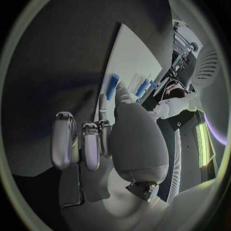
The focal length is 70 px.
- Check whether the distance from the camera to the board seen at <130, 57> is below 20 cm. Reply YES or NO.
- YES
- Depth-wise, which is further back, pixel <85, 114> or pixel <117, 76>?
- Pixel <85, 114>
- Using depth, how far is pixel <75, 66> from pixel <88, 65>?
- 1.9 cm
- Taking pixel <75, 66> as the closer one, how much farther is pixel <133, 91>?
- 14.7 cm
